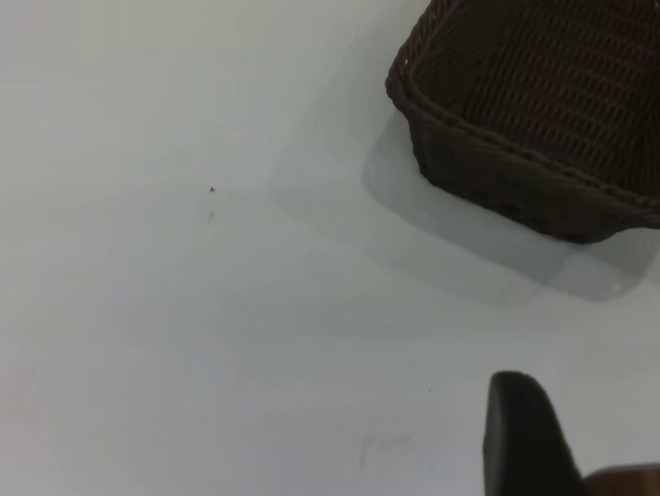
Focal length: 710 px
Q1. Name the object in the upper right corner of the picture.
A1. It is a dark brown woven basket.

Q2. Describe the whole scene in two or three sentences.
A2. A dark brown woven basket sits on a plain, pale surface that has a few small specks and faint marks, and it casts soft shadows. Part of a dark gripper shows at the lower right edge, and most of the surface is bare.

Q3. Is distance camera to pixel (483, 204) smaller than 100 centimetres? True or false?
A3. true

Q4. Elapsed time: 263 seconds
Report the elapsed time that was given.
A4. The elapsed time is 263 seconds.

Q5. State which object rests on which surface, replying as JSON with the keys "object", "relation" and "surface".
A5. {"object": "dark brown woven basket", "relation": "on", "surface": "pale, smooth surface"}

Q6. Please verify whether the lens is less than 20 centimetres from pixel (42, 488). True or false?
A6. false

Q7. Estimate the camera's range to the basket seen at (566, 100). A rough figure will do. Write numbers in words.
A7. fifty-two centimetres

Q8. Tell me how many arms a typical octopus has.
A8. A typical octopus has eight arms.

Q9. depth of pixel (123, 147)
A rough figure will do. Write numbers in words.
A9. fifty-two centimetres

